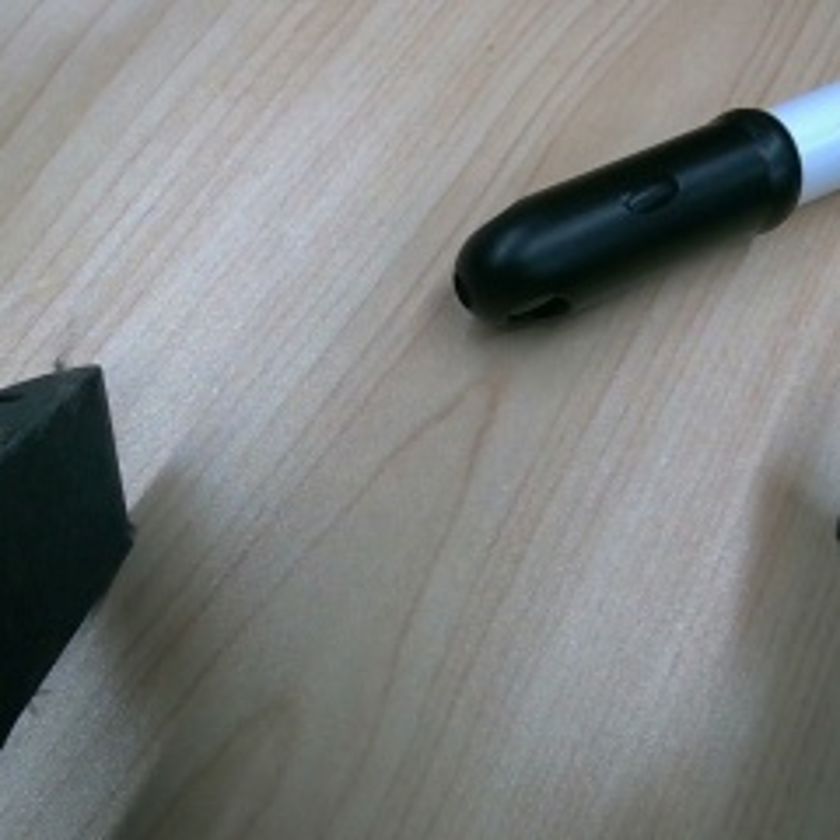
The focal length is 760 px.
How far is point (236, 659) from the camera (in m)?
0.089
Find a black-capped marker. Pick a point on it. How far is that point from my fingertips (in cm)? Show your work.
Where the fingertips would meet: pixel (495, 463), depth ≈ 11.2 cm
Black-capped marker: pixel (712, 183), depth ≈ 9.8 cm
Forward = object depth − fingertip depth = 9.8 − 11.2 = -1.4 cm
Right of the fingertips ≈ 2.7 cm
Down from the fingertips ≈ -3.7 cm
Straight-line distance = √(forward² + right² + down²) = √((-1.4)² + 2.7² + (-3.7)²) = 4.8 cm
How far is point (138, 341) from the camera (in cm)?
10.6
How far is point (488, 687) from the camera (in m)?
0.088
